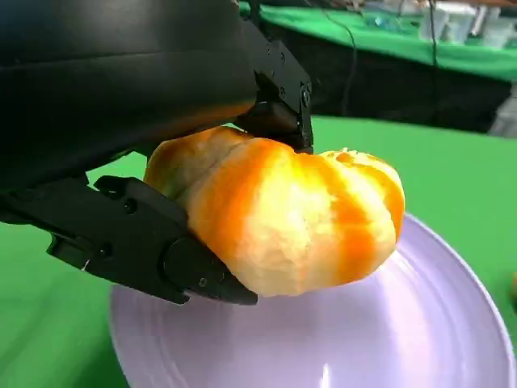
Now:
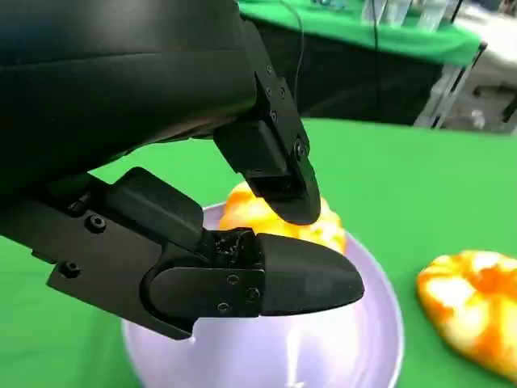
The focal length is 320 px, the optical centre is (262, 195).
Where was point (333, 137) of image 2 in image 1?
[388, 136]
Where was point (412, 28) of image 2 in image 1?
[475, 46]
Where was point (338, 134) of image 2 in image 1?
[394, 134]
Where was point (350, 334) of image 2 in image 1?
[420, 335]
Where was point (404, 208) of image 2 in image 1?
[480, 205]
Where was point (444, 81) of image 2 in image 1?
[515, 102]
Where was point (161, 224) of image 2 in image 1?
on the gripper
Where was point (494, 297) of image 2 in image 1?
out of view
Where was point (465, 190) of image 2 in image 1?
out of view
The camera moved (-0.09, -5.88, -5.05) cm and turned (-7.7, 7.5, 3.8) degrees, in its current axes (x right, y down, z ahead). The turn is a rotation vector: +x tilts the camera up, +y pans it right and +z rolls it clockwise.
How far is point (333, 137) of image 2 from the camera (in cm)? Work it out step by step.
Same point in image 1: (388, 136)
Lens distortion: small
Without the rotation = (388, 136) rotated by (7.7, -7.5, -3.8) degrees = (340, 87)
Disparity in y = 87 - 137 = -50 px
Pixels from centre = 87 - 195 = -108 px
Depth = (focal length * move down - pixels from centre * move ahead) / disparity = (320 * (-5.88) - (-108) * (-5.05)) / (-50) = (-1881.6 - 545.4) / (-50) = -2427 / (-50) = 48.5 cm
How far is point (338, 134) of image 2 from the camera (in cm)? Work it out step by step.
Same point in image 1: (394, 134)
Lens distortion: small
Without the rotation = (394, 134) rotated by (7.7, -7.5, -3.8) degrees = (345, 84)
Disparity in y = 84 - 134 = -50 px
Pixels from centre = 84 - 195 = -111 px
Depth = (focal length * move down - pixels from centre * move ahead) / disparity = (320 * (-5.88) - (-111) * (-5.05)) / (-50) = (-1881.6 - 560.55) / (-50) = -2442.15 / (-50) = 48.8 cm
